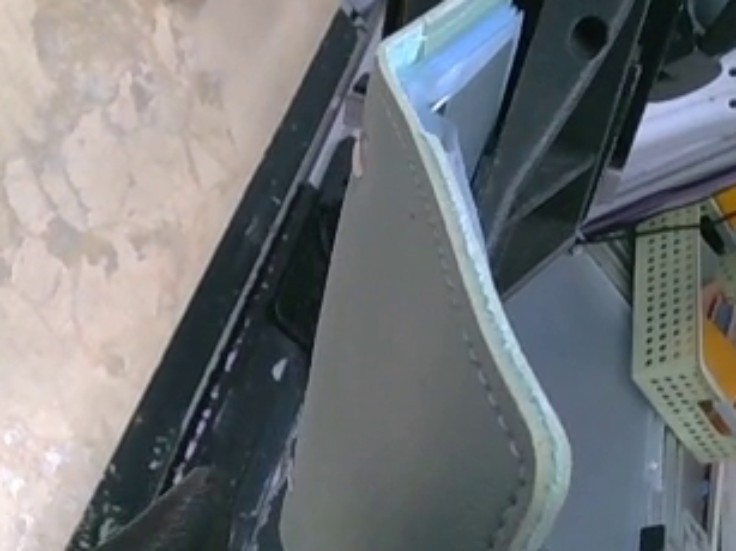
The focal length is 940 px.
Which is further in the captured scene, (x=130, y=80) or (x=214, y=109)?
(x=214, y=109)

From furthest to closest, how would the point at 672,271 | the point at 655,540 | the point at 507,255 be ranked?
the point at 672,271, the point at 655,540, the point at 507,255

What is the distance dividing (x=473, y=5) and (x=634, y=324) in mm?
941

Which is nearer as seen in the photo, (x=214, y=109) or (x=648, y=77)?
(x=648, y=77)

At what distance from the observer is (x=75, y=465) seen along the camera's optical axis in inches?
19.16

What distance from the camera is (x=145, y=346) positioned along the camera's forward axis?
0.547 m

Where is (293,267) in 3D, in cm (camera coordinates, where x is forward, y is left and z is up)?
(65.8, 5.2, 0.5)

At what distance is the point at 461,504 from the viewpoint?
3.90 inches

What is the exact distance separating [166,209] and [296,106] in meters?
0.180

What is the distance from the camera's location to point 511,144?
0.202m

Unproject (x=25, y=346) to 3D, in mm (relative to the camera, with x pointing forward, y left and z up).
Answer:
(488, 178, -37)

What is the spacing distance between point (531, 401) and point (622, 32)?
0.488 ft

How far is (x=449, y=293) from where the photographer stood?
0.106 metres

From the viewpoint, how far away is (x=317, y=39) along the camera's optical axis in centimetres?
78.7

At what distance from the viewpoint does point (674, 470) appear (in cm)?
104.6

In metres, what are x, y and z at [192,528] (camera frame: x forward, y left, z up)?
(0.118, 0.022, -0.032)

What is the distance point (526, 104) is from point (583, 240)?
2.741ft

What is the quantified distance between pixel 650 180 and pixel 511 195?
78.4cm

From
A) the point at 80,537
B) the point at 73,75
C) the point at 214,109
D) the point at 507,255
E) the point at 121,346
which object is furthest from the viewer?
the point at 214,109

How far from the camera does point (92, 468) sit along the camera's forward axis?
49.4cm

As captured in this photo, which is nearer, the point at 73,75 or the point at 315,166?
the point at 73,75

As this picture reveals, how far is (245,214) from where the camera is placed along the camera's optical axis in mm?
653

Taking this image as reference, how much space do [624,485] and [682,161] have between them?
330 millimetres
